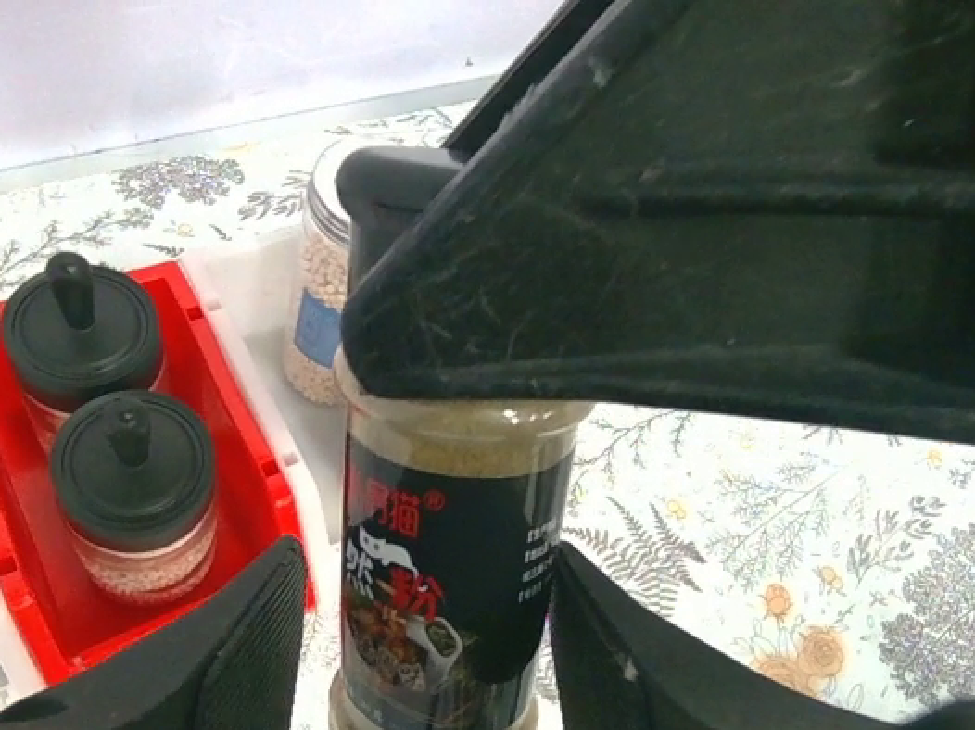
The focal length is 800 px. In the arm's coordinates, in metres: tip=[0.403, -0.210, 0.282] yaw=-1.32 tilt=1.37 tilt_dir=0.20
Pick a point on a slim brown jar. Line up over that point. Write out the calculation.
Slim brown jar: at (456, 464)
Going straight down, the gripper lands at: (430, 553)
Error right in the picture ~ -0.006 m, ignoring height (the point only appears right of the landing spot because of the viewpoint)
Error up in the picture ~ -0.004 m
Picture right, in the arm's axes = (cos(yaw), sin(yaw)) = (cos(-1.32), sin(-1.32)) = (0.248, -0.969)
Picture up, in the arm's axes = (-sin(yaw), cos(yaw)) = (0.969, 0.248)
Move = error right * picture right + error up * picture up = -0.006 * (0.248, -0.969) + (-0.004) * (0.969, 0.248) = (-0.005, 0.005) m
New position = tip + move = (0.403, -0.210) + (-0.005, 0.005) = (0.398, -0.205) m
Distance to move = sqrt((-0.005)**2 + 0.005**2) = 0.007 m
Lined up before moving (within 0.02 m)? 0.007 < 0.02, so yes
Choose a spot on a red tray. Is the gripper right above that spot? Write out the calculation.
Red tray: at (80, 629)
Going straight down, the gripper lands at: (430, 553)
Error right in the picture ~ -0.108 m
Error up in the picture ~ 0.047 m, ignoring height (the point only appears below the landing spot because of the viewpoint)
Picture right, in the arm's axes = (cos(yaw), sin(yaw)) = (cos(-1.32), sin(-1.32)) = (0.248, -0.969)
Picture up, in the arm's axes = (-sin(yaw), cos(yaw)) = (0.969, 0.248)
Move = error right * picture right + error up * picture up = -0.108 * (0.248, -0.969) + 0.047 * (0.969, 0.248) = (0.019, 0.116) m
New position = tip + move = (0.403, -0.210) + (0.019, 0.116) = (0.422, -0.094) m
Distance to move = sqrt(0.019**2 + 0.116**2) = 0.118 m
Lined up (within 0.02 m)? 0.118 >= 0.02, so no
